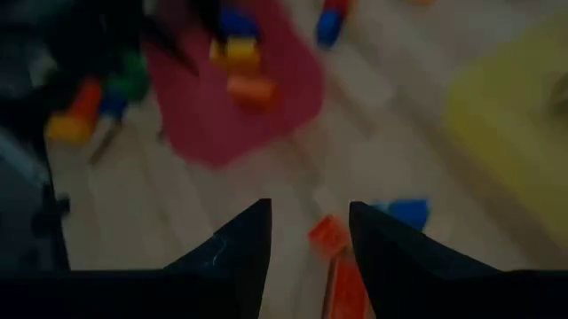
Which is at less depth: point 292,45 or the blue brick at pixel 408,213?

the blue brick at pixel 408,213

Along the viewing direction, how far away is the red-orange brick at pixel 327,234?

about 11 inches

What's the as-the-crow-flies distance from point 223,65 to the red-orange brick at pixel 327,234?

about 11 inches

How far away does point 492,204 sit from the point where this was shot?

about 11 inches

